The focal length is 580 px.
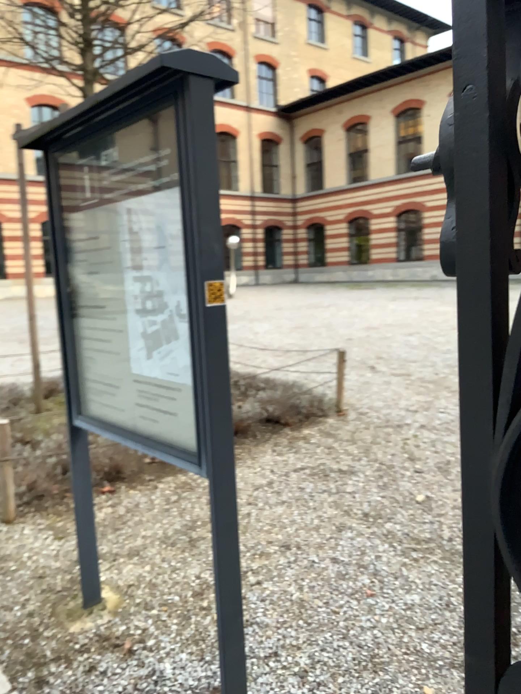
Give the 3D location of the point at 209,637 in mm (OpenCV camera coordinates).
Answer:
(-196, 1162, 2271)

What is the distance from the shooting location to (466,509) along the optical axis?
0.44m

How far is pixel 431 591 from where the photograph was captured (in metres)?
2.51

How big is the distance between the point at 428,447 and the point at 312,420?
3.54 feet

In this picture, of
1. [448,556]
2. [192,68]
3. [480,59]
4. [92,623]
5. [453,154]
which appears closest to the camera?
[480,59]

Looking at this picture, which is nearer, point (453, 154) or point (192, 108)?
point (453, 154)

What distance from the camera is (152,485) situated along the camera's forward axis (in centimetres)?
376

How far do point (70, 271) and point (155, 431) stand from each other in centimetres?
82

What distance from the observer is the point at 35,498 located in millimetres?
3561

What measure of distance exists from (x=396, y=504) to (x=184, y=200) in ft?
8.02

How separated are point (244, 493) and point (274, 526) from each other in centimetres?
52

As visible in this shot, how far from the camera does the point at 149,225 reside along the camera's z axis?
184cm

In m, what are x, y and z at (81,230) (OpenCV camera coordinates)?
(-0.68, -0.42, 2.24)

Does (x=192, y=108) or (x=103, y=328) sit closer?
(x=192, y=108)

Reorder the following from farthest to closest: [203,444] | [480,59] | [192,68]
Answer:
1. [203,444]
2. [192,68]
3. [480,59]

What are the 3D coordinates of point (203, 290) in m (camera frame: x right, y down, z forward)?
(-0.15, -0.14, 1.60)

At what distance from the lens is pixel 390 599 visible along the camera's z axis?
8.09 feet

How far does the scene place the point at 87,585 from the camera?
2514mm

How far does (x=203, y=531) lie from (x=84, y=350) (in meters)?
1.33

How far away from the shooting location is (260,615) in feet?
7.86

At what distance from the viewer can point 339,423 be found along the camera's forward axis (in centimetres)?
491

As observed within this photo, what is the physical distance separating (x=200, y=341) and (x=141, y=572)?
1.61 m

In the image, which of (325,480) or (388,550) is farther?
(325,480)
